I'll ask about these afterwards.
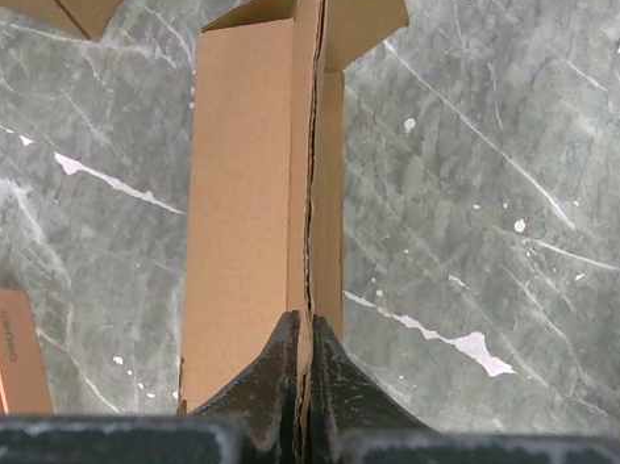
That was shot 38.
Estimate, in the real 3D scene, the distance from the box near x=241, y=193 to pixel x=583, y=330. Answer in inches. approximately 8.6 inches
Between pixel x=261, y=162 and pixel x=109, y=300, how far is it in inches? approximately 6.2 inches
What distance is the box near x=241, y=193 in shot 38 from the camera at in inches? approximately 9.3 inches
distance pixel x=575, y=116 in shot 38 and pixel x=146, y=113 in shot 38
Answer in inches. approximately 11.1 inches
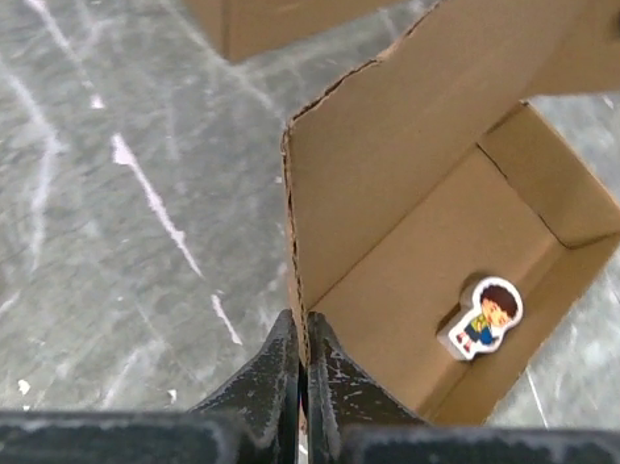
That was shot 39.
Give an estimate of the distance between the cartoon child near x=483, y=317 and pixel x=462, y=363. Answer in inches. approximately 1.2 inches
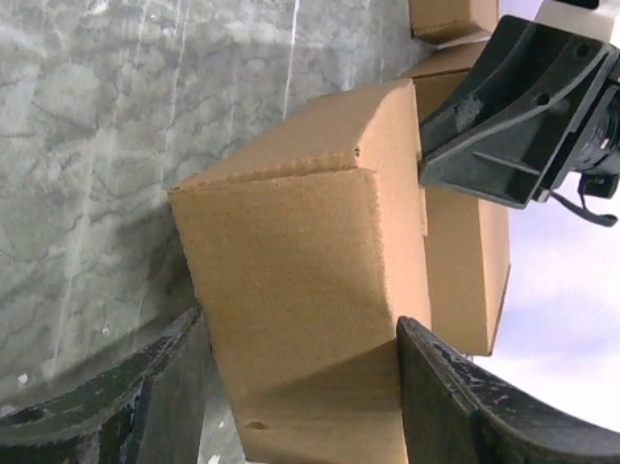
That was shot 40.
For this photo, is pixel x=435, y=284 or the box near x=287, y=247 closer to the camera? the box near x=287, y=247
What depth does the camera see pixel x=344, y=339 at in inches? approximately 5.3 inches
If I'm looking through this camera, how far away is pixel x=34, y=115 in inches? approximately 5.5 inches
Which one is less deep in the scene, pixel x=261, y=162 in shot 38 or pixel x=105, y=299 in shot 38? pixel x=261, y=162 in shot 38
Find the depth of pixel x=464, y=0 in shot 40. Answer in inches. approximately 16.9 inches
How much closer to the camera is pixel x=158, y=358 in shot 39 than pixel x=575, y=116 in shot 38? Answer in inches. 2.8 inches
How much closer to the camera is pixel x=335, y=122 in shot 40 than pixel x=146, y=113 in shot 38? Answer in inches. 7.2 inches
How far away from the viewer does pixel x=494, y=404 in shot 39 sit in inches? approximately 9.7 inches
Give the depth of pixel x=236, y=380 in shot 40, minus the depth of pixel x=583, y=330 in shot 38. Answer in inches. -6.1 inches
